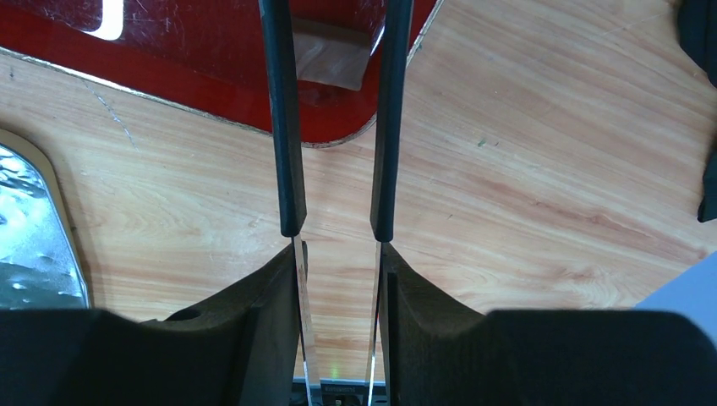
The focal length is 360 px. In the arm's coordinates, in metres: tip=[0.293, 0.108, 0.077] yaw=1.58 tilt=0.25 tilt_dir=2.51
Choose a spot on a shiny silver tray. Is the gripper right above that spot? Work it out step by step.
Shiny silver tray: pixel (41, 272)
Spot straight below the gripper: (327, 169)
Error right in the picture ≈ -0.173 m
Error up in the picture ≈ -0.056 m
Picture right, in the arm's axes = (cos(yaw), sin(yaw)) = (cos(1.58), sin(1.58)) = (-0.009, 1.000)
Picture up, in the arm's axes = (-sin(yaw), cos(yaw)) = (-1.000, -0.009)
Move = error right × picture right + error up × picture up = -0.173 × (-0.009, 1.000) + (-0.056) × (-1.000, -0.009) = (0.058, -0.172) m
Target = tip + move = (0.293, 0.108) + (0.058, -0.172) = (0.351, -0.064) m
Distance to move = √(0.058² + (-0.172)²) = 0.182 m
Lined up (within 0.02 m)? 0.182 ≥ 0.02, so no
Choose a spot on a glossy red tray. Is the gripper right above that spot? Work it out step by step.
Glossy red tray: pixel (183, 54)
Spot straight below the gripper: (327, 169)
Error right in the picture ≈ -0.056 m
Error up in the picture ≈ 0.064 m
Picture right, in the arm's axes = (cos(yaw), sin(yaw)) = (cos(1.58), sin(1.58)) = (-0.009, 1.000)
Picture up, in the arm's axes = (-sin(yaw), cos(yaw)) = (-1.000, -0.009)
Move = error right × picture right + error up × picture up = -0.056 × (-0.009, 1.000) + 0.064 × (-1.000, -0.009) = (-0.063, -0.057) m
Target = tip + move = (0.293, 0.108) + (-0.063, -0.057) = (0.230, 0.051) m
Distance to move = √((-0.063)² + (-0.057)²) = 0.085 m
Lined up (within 0.02 m)? 0.085 ≥ 0.02, so no
